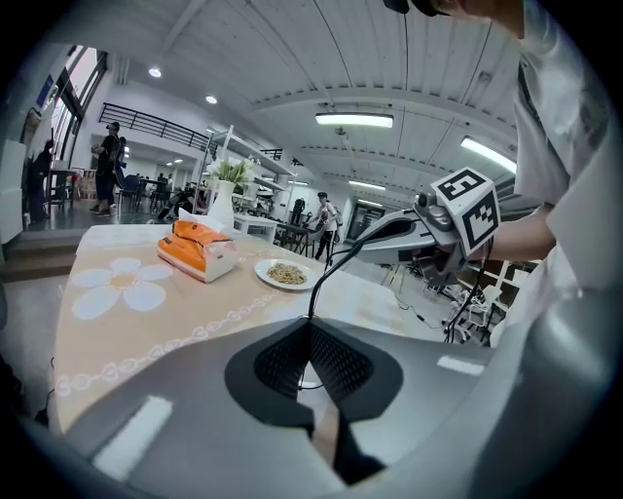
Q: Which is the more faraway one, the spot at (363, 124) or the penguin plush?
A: There isn't a penguin plush in this view.
Q: Tell me the distance between the camera and the spot at (252, 221). A rough figure will do.
A: around 5 feet
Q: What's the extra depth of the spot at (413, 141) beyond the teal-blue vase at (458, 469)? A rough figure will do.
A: This photo doesn't show any teal-blue vase.
Q: Locate the white vase with one point.
A: (221, 201)
